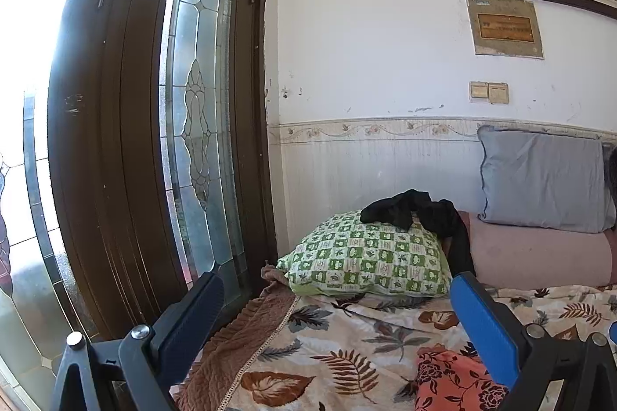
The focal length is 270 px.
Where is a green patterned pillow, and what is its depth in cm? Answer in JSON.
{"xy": [347, 256], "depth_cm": 79.1}
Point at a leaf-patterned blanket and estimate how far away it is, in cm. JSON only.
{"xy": [327, 393], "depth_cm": 44.5}
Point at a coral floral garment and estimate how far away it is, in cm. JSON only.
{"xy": [457, 401], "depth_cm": 35.7}
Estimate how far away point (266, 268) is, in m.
0.931
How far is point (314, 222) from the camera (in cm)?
141.3
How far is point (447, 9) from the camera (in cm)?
89.4
